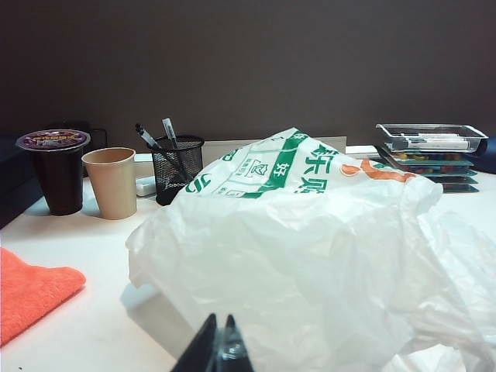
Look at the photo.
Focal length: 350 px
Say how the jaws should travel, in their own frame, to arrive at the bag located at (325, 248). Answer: Right: 6.0 cm, down: 8.6 cm, forward: 14.1 cm.
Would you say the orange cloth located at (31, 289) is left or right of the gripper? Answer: Left.
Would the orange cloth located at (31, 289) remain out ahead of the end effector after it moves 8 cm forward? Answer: Yes.
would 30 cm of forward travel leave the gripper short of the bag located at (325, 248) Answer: No.
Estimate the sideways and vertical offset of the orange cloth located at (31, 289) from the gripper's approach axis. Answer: Left: 21.8 cm, down: 18.5 cm.
